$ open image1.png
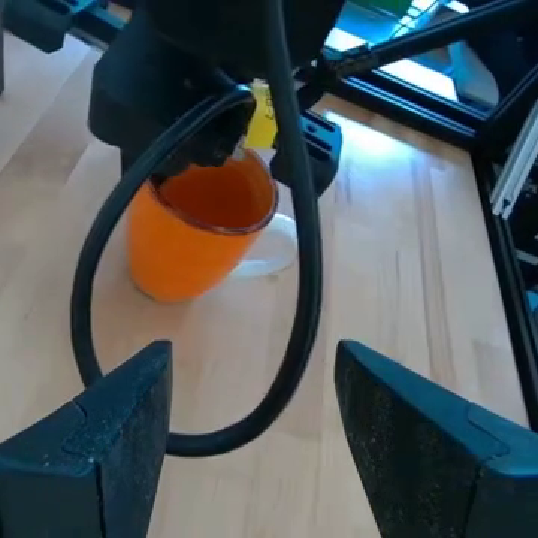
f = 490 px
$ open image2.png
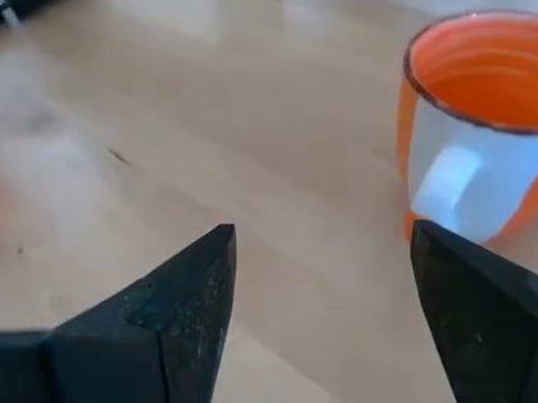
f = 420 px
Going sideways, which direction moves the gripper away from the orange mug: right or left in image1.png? Right
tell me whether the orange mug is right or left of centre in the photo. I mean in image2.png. Right
